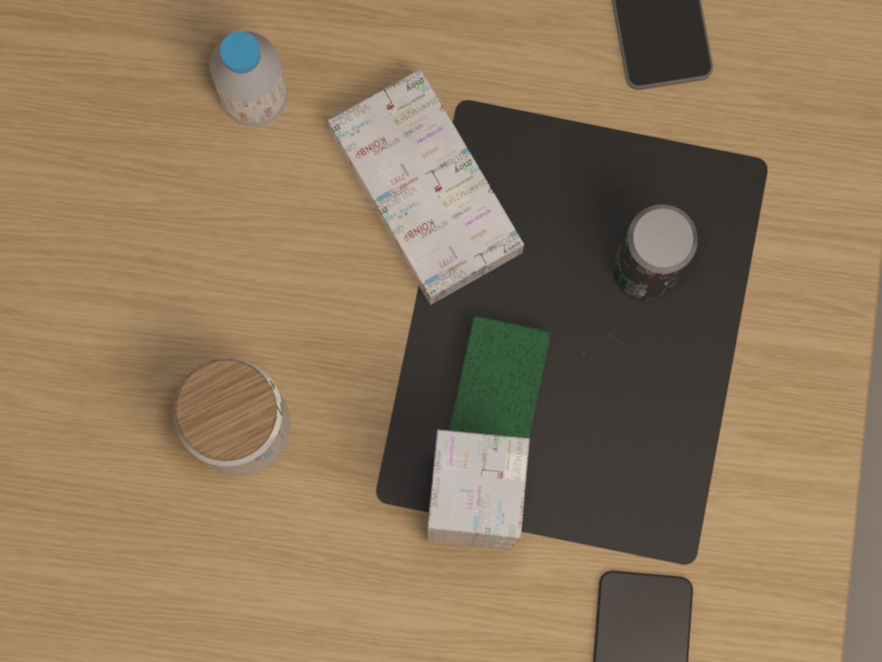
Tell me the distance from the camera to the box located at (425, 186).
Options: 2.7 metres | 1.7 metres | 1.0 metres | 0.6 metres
1.7 metres
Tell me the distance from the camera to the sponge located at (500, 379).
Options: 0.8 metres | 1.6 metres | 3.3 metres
1.6 metres
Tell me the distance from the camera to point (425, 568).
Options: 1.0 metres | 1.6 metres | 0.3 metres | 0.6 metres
1.6 metres
